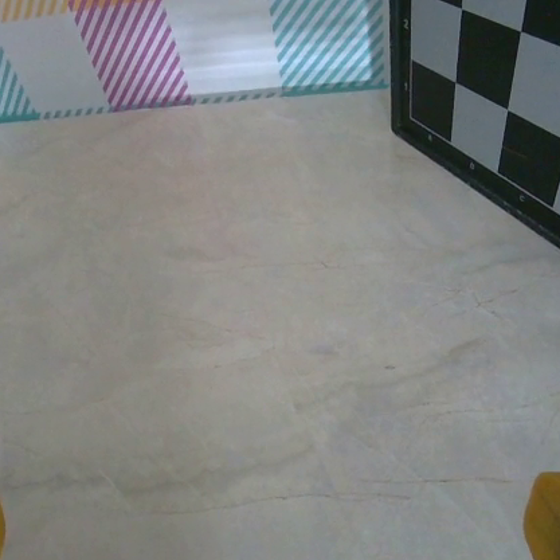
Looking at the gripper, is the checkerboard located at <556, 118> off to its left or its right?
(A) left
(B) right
B

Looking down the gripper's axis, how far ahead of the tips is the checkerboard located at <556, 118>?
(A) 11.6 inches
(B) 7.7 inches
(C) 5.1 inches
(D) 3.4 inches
B

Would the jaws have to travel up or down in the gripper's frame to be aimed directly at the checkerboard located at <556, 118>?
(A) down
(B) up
B

